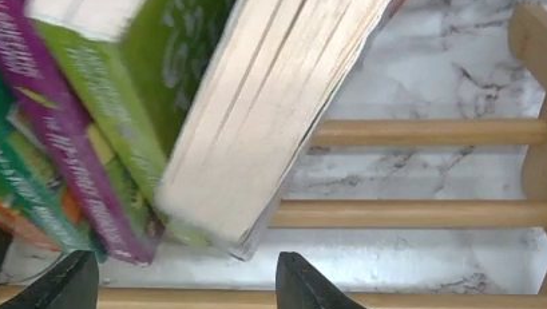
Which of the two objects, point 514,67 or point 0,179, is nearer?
point 0,179

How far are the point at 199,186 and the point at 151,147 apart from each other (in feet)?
0.152

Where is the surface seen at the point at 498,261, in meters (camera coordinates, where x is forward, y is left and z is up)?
(0.360, -0.134, -0.065)

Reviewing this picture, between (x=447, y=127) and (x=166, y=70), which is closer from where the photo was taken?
(x=166, y=70)

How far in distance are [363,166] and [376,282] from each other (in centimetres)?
7.2

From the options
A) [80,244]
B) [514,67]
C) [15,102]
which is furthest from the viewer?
[514,67]

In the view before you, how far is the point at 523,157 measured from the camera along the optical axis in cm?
37.4

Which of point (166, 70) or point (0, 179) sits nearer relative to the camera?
point (166, 70)

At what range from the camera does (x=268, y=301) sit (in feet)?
0.865

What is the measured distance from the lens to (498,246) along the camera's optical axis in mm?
362

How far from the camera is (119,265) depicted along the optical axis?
352 millimetres

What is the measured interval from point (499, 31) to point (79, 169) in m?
0.296

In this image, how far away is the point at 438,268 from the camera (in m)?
0.359

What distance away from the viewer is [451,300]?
10.47 inches

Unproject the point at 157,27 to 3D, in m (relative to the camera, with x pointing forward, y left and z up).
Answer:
(0.136, 0.027, 0.030)

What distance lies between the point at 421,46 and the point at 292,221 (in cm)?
14.9

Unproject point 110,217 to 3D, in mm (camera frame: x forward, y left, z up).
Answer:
(235, 68, -26)

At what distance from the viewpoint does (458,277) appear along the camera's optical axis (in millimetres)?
358

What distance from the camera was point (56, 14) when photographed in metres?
0.122

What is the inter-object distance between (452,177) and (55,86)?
0.275 m

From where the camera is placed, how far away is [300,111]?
0.134 meters

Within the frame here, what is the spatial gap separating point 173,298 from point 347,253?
13.3cm

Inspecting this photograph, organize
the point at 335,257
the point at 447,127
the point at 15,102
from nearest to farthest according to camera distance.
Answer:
the point at 15,102 → the point at 447,127 → the point at 335,257
